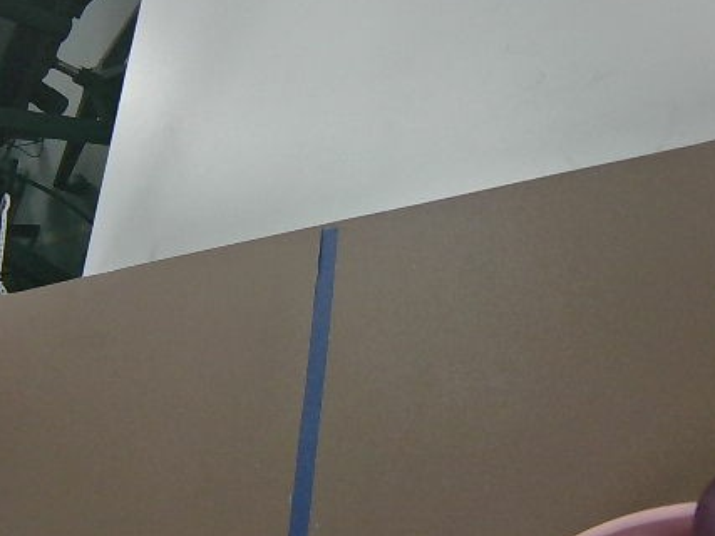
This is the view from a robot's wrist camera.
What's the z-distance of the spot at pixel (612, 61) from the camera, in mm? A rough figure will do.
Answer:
Roughly 389 mm.
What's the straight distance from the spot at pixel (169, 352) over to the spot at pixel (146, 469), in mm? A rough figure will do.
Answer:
Roughly 57 mm.
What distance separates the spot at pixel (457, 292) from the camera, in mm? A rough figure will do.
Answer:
Roughly 290 mm.
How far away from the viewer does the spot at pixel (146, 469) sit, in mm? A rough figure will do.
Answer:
Roughly 388 mm.
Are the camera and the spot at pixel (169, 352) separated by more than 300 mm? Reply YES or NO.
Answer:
YES.
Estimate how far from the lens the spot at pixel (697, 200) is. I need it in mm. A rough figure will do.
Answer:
Roughly 237 mm.
